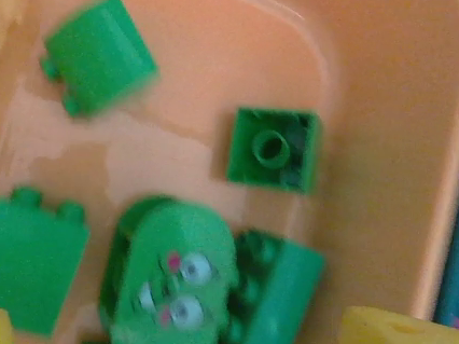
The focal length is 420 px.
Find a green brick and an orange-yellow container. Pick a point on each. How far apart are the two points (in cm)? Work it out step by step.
Green brick: pixel (275, 147), depth ~ 16.9 cm
Orange-yellow container: pixel (336, 13), depth ~ 17.8 cm
Gap across the image ~ 6.4 cm
Depth gap = 17.8 - 16.9 = 0.9 cm
Straight-line distance = sqrt(gap across the image**2 + depth gap**2) = sqrt(6.4**2 + 0.9**2) = 6.5 cm
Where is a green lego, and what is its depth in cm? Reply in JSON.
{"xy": [30, 249], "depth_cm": 13.4}
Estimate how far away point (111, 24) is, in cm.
13.9
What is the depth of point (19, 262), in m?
0.133
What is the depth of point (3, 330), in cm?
8.9
